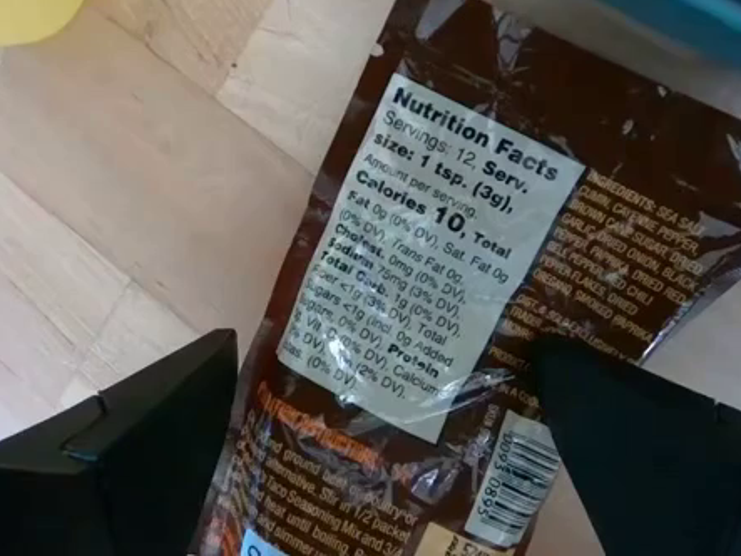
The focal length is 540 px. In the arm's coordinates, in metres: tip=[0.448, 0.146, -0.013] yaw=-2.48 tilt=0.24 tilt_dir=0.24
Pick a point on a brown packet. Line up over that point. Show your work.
Brown packet: pixel (482, 272)
Going straight down, the gripper lands at: (386, 354)
Gap right in the image ≈ 0.017 m
Gap up in the image ≈ 0.021 m
Image right, in the arm's axes = (cos(yaw), sin(yaw)) = (cos(-2.48), sin(-2.48)) = (-0.789, -0.614)
Image up, in the arm's axes = (-sin(yaw), cos(yaw)) = (0.614, -0.789)
Move = gap right × image right + gap up × image up = 0.017 × (-0.789, -0.614) + 0.021 × (0.614, -0.789) = (-0.001, -0.027) m
New position = tip + move = (0.448, 0.146) + (-0.001, -0.027) = (0.447, 0.119) m
Length of the move = √((-0.001)² + (-0.027)²) = 0.027 m
Lined up already (within 0.02 m)? 0.027 ≥ 0.02, so no
